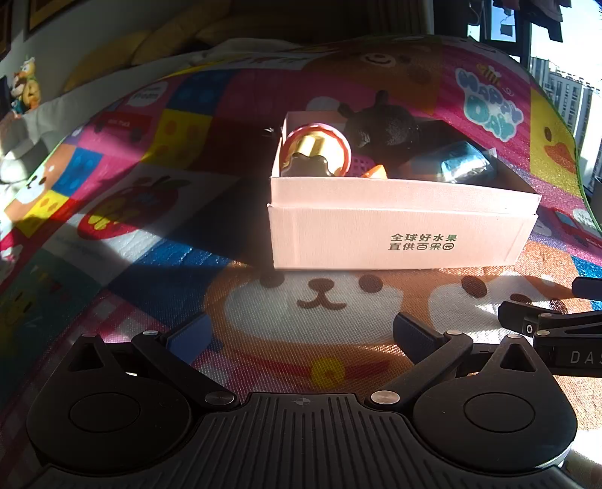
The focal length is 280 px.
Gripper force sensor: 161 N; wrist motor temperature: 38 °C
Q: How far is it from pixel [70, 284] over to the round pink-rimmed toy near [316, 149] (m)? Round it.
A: 0.22
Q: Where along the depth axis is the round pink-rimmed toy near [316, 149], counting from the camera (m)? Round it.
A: 0.19
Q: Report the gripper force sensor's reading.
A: 161 N
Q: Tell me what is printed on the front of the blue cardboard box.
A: The box is pale pink, with Chinese characters.
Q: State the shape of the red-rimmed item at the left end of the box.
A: Round
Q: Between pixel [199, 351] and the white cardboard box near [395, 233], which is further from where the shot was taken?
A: white cardboard box near [395, 233]
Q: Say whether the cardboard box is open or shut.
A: Open
